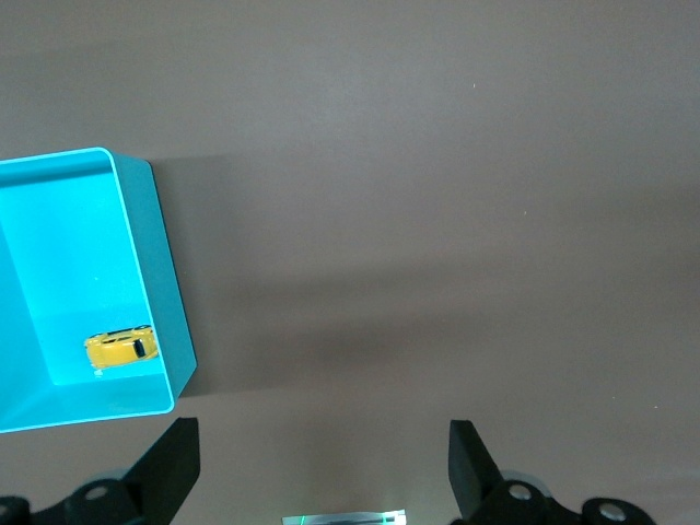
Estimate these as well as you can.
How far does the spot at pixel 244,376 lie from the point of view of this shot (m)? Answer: Maybe 0.622 m.
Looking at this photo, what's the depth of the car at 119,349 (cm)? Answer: Roughly 57.5 cm from the viewpoint.
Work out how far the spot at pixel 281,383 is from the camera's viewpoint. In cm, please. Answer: Depth: 62.3 cm.
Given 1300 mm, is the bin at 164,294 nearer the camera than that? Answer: Yes
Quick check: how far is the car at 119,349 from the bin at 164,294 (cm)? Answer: Somewhere around 11.5 cm.
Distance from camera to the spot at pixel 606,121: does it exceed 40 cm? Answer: Yes
